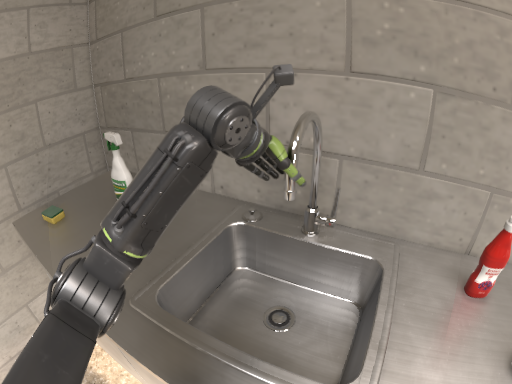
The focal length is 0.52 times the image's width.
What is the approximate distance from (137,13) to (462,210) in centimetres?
129.4

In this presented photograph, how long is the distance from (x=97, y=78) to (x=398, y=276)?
1.458 metres

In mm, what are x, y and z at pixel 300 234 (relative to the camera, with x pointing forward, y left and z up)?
(746, -127, -122)

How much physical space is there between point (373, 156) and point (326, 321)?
0.468 metres

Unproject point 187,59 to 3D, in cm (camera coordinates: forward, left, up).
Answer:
(79.4, 23.0, 44.4)

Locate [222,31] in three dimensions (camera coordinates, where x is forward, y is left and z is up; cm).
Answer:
(69.6, 10.1, 48.4)

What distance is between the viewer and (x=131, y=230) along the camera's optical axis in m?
0.273

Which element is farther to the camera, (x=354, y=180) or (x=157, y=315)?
(x=354, y=180)

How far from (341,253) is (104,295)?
1.921ft

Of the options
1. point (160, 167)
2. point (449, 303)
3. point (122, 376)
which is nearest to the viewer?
point (160, 167)

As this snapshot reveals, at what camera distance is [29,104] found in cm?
82.7

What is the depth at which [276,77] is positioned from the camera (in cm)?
31.5

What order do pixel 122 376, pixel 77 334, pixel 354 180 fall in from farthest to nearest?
pixel 122 376, pixel 354 180, pixel 77 334

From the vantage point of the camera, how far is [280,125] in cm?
74.6

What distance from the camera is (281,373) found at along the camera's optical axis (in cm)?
38.1

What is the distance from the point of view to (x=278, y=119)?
2.429 feet

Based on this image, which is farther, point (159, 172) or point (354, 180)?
point (354, 180)

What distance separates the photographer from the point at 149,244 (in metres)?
0.310

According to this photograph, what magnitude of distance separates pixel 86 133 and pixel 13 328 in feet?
3.676

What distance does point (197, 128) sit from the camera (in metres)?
0.291

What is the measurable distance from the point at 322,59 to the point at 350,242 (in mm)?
499

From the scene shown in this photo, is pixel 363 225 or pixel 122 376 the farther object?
pixel 122 376

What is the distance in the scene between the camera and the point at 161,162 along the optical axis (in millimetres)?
278
